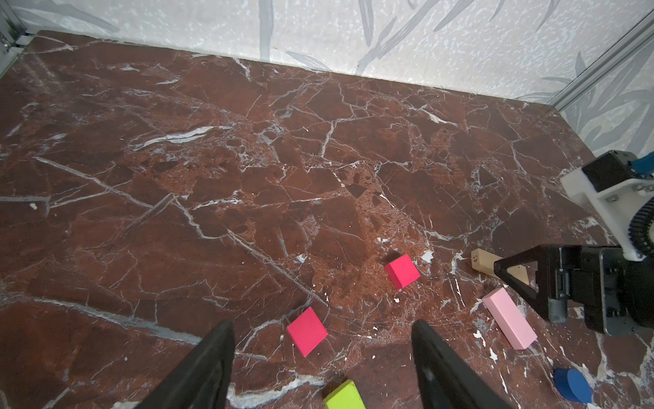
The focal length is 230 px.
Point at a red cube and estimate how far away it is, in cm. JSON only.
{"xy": [307, 331], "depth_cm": 22.5}
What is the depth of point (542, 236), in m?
0.384
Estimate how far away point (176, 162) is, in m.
0.296
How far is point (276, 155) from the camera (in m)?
0.338
